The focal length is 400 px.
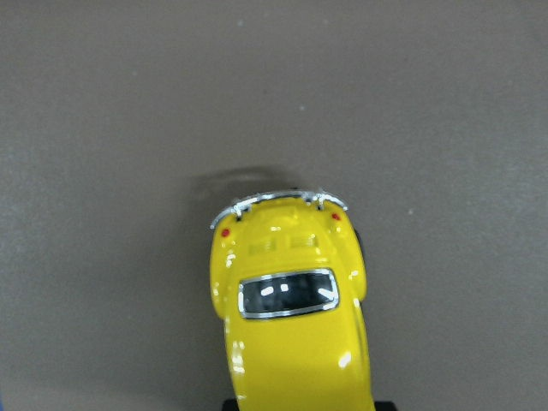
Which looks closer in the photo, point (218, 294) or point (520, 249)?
point (218, 294)

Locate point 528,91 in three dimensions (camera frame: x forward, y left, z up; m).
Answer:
(0.139, -0.090, 0.040)

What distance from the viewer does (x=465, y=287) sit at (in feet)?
0.496

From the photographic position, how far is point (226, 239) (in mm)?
115

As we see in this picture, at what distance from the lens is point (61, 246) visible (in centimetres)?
14.8

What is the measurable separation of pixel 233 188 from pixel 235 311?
0.050 metres

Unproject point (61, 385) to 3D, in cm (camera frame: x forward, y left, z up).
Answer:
(15.8, 8.6, -7.3)

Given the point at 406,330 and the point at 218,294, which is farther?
the point at 406,330

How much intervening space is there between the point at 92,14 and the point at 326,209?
10.2 cm

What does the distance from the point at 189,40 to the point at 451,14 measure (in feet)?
0.293

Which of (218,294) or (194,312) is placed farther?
(194,312)

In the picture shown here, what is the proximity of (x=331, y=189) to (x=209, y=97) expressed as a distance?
0.054 m

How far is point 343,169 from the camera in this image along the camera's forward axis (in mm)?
143

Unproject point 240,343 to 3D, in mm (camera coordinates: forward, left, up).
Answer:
(108, 9, -38)

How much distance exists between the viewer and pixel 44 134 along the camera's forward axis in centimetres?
14.0

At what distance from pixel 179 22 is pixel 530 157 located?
0.133 metres

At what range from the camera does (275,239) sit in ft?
0.359

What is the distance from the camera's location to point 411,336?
154 millimetres

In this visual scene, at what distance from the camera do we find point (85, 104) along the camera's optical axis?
0.453 feet

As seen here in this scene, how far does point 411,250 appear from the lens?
0.487ft
